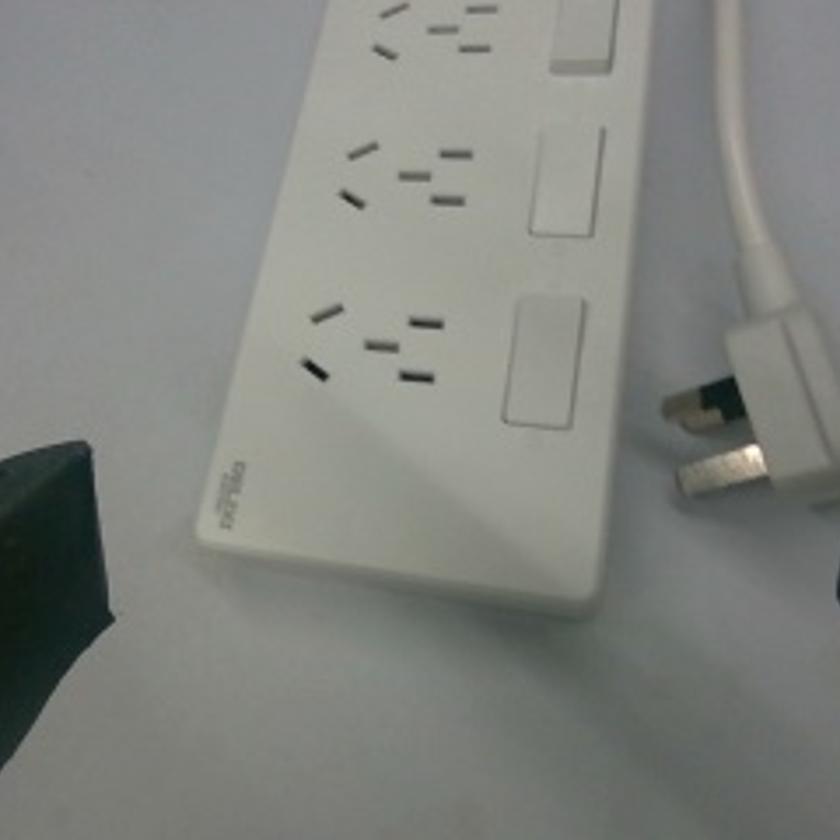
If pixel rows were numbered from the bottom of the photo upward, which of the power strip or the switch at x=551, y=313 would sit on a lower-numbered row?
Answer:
The power strip
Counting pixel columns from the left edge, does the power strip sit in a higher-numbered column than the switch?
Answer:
No
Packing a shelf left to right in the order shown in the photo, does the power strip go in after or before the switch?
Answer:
Before
